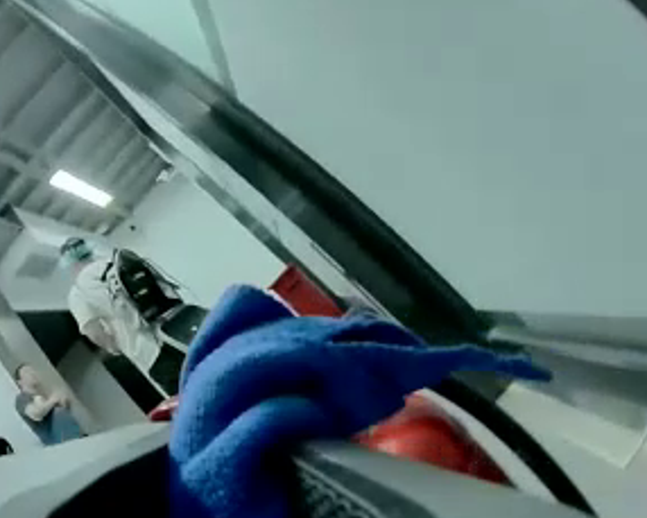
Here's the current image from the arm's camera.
### Is pixel (84, 170) farther from the camera than pixel (254, 5)? Yes or no?
yes

### Now find how far pixel (84, 170) is from pixel (236, 23). Measure in mm.
about 4040 mm

### For this image, determine the depth of pixel (7, 44). Measure in mm.
about 1649 mm

